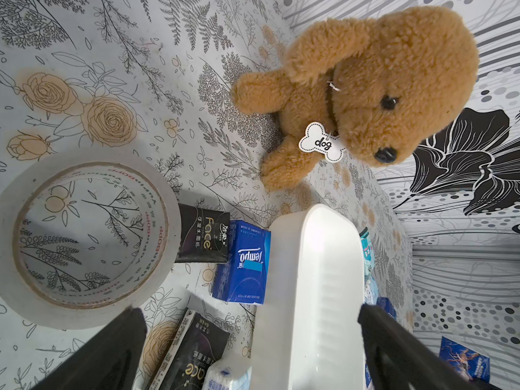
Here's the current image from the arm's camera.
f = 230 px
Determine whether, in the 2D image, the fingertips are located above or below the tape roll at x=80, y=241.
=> below
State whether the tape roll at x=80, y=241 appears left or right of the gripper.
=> left
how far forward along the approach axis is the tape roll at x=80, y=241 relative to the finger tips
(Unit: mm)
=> 71 mm
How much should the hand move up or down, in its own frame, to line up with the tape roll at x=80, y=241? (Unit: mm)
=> down by 22 mm
